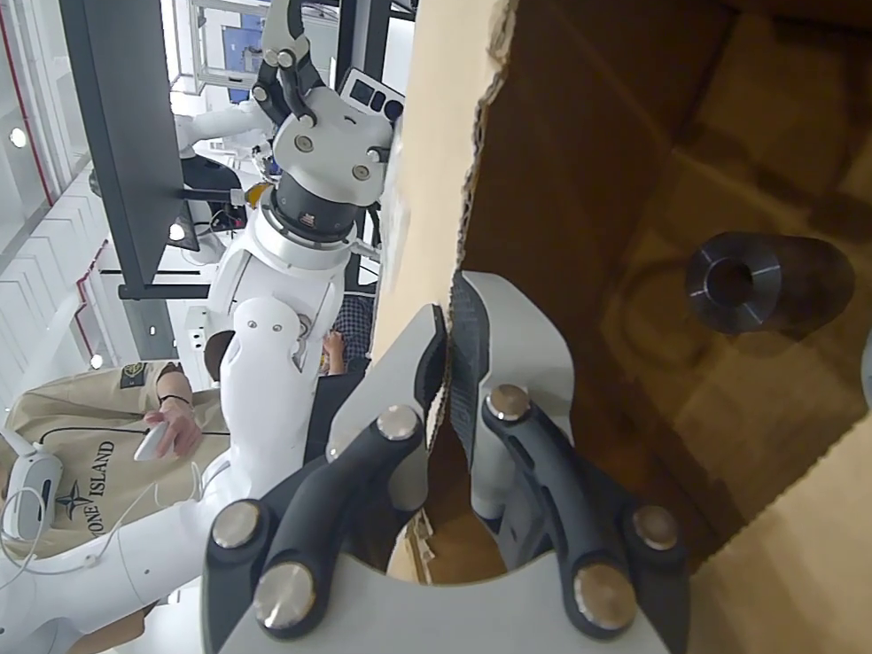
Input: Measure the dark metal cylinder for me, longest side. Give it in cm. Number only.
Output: 6.3
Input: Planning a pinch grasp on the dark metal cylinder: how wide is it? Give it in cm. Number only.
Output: 3.6
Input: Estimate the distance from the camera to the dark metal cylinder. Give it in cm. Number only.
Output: 14.6
